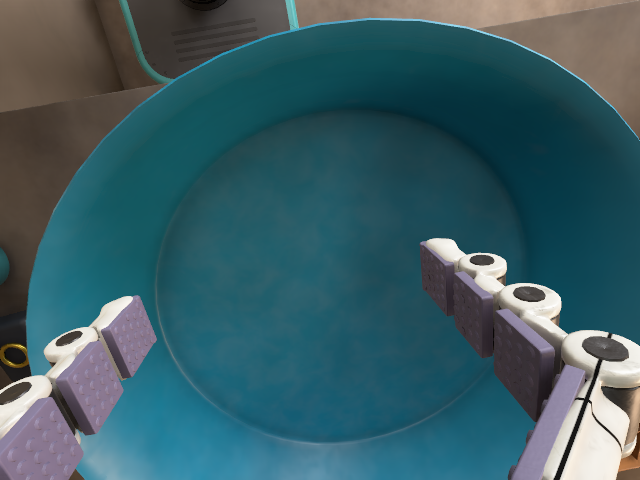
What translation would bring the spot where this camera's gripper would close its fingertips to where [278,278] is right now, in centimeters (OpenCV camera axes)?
(-4.9, 3.8, 38.7)

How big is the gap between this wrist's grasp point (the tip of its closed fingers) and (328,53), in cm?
24.2

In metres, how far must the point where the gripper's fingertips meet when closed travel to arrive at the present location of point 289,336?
0.447

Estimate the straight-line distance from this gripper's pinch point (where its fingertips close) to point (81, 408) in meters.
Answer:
0.077

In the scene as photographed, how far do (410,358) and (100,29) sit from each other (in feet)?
4.448

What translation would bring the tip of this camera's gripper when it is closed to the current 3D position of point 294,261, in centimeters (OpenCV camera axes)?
(-2.4, 1.1, 38.0)

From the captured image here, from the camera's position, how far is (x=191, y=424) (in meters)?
0.557

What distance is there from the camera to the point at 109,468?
431mm

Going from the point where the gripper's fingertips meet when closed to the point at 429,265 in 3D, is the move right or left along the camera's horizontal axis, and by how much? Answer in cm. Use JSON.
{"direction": "right", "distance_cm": 5.8}

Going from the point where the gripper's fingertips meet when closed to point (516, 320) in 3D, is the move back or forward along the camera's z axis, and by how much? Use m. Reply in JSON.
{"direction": "back", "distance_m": 0.059}

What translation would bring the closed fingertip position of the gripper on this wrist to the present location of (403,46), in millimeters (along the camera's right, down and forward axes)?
(86, -188, 152)

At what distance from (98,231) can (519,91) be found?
0.447m

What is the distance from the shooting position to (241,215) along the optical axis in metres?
0.496

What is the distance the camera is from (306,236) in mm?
515

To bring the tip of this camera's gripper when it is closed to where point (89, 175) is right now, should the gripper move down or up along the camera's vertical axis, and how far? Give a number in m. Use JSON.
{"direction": "up", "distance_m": 0.077}

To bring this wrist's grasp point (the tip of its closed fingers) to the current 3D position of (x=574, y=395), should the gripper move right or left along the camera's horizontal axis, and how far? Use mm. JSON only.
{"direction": "right", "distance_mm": 63}

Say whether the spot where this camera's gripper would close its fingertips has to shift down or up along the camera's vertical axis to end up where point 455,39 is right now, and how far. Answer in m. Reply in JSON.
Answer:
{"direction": "up", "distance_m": 0.188}

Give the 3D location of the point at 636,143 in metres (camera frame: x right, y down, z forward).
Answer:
(0.299, -0.091, 0.329)

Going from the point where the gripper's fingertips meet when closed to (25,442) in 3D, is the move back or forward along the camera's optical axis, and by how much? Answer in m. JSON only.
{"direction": "back", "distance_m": 0.065}

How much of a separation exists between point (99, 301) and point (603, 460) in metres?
0.479
